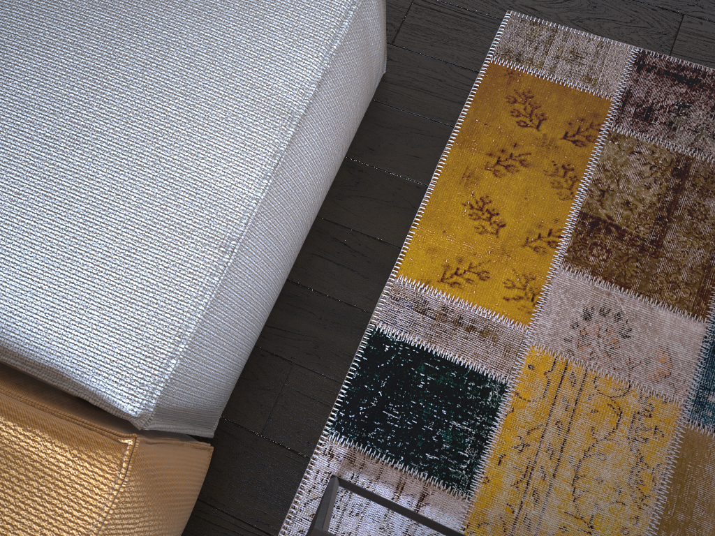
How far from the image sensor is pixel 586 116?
4.33ft

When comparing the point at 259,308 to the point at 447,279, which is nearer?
the point at 259,308

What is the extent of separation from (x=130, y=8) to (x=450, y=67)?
0.69 metres

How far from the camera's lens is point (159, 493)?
2.97 ft

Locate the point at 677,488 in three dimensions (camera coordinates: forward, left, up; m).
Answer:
(1.09, -0.56, -0.38)

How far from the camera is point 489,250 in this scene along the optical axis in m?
1.25

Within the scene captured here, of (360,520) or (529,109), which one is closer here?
(360,520)

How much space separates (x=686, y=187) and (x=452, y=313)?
1.79 ft

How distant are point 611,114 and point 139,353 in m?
1.06

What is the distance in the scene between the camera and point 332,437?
45.6 inches

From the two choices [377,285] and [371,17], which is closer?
[371,17]

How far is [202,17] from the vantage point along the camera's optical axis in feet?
3.32

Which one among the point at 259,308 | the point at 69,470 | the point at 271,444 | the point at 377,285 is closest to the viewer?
the point at 69,470

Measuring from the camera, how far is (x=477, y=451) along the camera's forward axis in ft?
3.72

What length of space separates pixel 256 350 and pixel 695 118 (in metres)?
1.03

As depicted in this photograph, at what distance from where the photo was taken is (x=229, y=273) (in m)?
0.95

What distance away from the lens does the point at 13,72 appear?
98 centimetres

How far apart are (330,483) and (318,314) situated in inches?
13.1

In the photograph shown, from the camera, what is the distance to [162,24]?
1004 mm

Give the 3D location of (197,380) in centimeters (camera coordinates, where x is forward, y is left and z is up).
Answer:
(96, 25, -17)

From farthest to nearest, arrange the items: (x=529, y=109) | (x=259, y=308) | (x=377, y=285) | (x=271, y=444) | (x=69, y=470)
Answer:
1. (x=529, y=109)
2. (x=377, y=285)
3. (x=271, y=444)
4. (x=259, y=308)
5. (x=69, y=470)

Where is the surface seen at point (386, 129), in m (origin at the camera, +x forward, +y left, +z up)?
(1.36, -0.06, 0.31)

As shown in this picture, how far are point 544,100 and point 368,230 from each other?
1.57 ft
